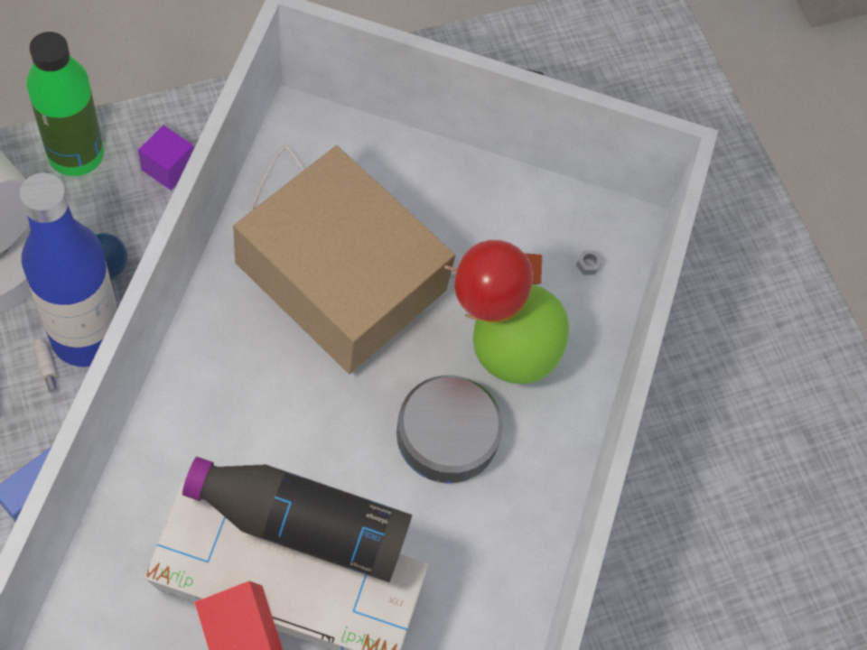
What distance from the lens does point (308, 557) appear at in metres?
1.018

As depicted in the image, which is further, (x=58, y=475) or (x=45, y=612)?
(x=45, y=612)

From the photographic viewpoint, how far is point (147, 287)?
1.063m

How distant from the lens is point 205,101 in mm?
1277

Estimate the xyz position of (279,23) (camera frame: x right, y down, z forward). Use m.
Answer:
(-0.134, -0.263, 1.207)

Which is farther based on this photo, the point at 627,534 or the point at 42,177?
the point at 627,534

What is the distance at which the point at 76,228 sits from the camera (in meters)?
1.007

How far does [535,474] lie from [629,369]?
0.116 meters

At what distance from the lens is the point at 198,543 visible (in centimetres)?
101.7

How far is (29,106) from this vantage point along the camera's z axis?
2.241 m

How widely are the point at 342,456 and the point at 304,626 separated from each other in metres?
0.174

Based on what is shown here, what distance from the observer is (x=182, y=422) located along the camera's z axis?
113.5cm

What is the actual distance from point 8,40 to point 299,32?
125.0 cm

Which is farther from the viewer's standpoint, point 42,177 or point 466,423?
point 466,423

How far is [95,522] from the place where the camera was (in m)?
1.093

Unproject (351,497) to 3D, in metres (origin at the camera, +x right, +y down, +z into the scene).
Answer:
(-0.058, 0.123, 0.989)

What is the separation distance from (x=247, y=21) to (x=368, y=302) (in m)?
1.373
